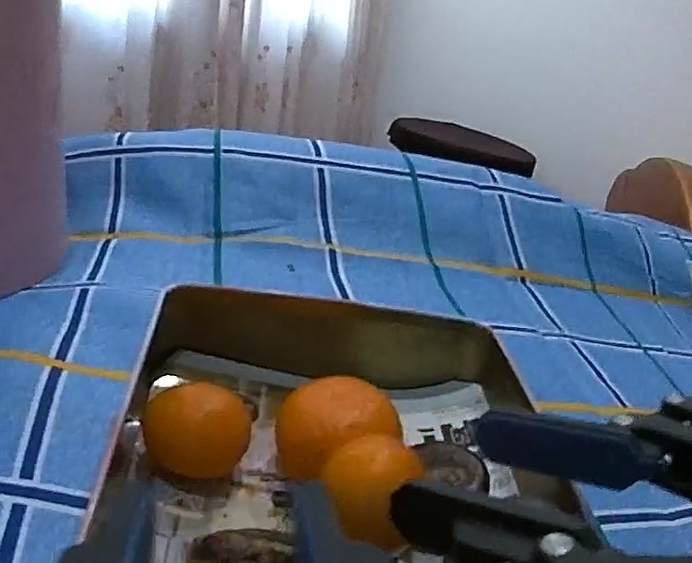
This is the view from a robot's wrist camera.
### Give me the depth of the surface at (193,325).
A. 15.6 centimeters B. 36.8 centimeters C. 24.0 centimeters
C

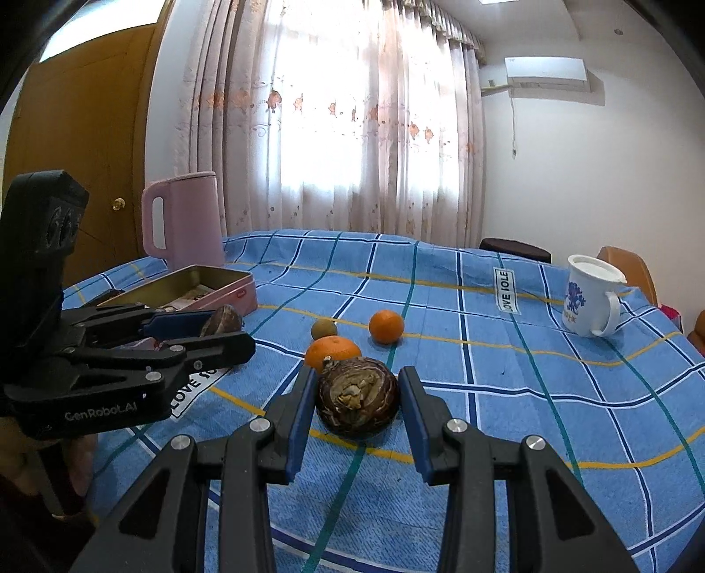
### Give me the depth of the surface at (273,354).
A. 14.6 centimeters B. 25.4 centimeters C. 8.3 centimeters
B

